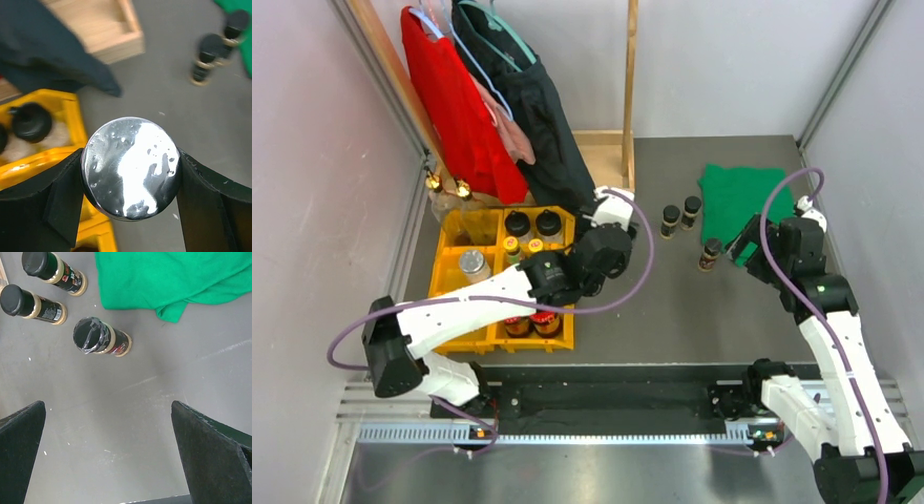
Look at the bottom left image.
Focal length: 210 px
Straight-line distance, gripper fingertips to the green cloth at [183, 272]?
8.9 inches
